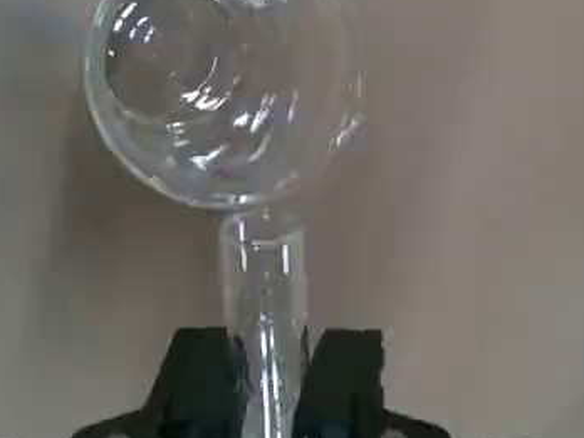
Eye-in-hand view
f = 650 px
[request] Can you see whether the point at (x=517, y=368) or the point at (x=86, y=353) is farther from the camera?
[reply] the point at (x=517, y=368)
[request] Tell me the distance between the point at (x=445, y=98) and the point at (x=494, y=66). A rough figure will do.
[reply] 0.03 m
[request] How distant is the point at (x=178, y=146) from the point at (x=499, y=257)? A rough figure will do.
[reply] 0.19 m
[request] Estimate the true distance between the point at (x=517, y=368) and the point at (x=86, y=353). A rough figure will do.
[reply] 0.23 m
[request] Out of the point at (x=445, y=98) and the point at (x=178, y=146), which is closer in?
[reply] the point at (x=178, y=146)
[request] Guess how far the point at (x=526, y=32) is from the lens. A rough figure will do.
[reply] 0.31 m
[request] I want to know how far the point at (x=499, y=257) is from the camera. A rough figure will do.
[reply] 0.35 m
